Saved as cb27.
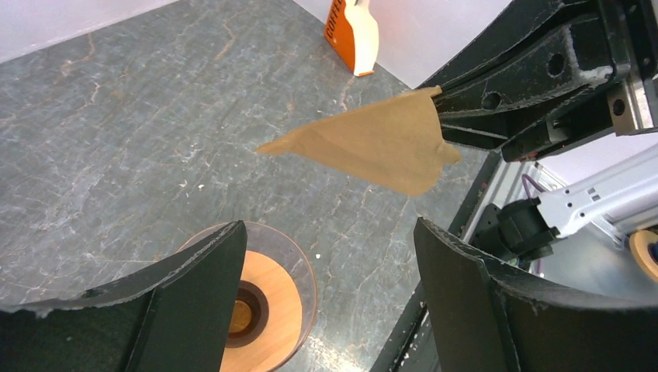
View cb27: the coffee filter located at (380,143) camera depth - 172 millimeters
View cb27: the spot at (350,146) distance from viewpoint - 176 millimeters
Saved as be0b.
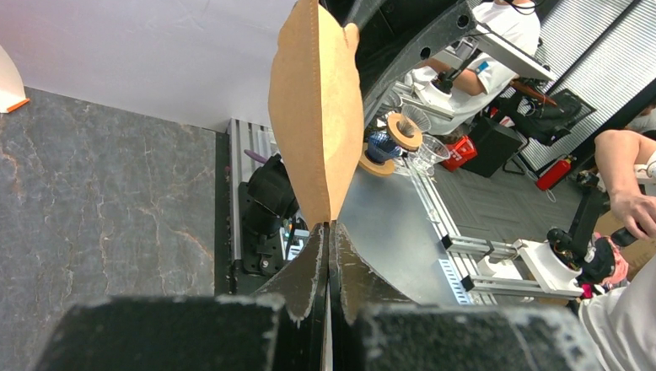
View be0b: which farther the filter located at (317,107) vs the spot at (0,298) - the spot at (0,298)
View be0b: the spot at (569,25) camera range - 3843 millimeters
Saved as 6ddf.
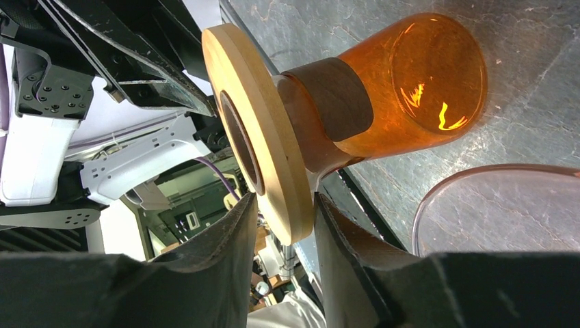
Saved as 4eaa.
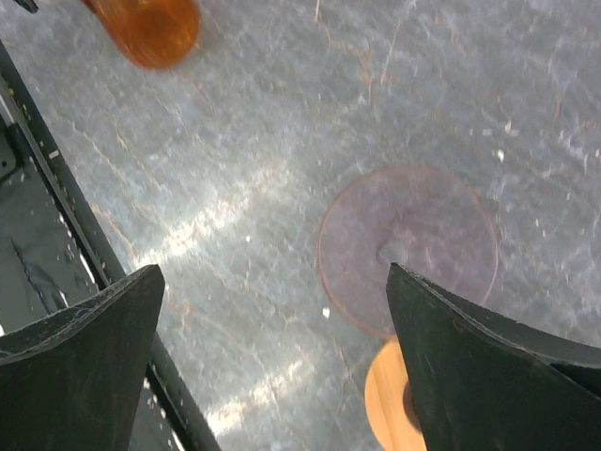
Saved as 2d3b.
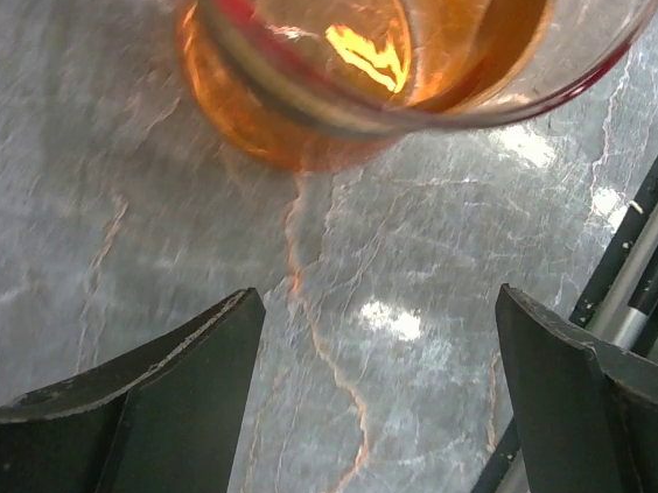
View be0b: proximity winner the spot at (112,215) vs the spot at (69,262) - the spot at (69,262)
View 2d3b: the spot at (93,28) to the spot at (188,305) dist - 98 millimeters
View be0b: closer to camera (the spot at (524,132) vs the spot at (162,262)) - the spot at (162,262)
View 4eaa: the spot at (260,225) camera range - 379 millimeters
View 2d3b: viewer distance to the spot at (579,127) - 207 millimeters
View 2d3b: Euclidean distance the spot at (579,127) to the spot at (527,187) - 35 millimeters
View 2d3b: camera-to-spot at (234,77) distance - 178 millimeters
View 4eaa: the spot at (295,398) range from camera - 362 millimeters
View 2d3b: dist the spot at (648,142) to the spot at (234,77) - 184 millimeters
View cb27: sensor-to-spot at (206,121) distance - 560 millimeters
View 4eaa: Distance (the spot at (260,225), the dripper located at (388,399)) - 184 millimeters
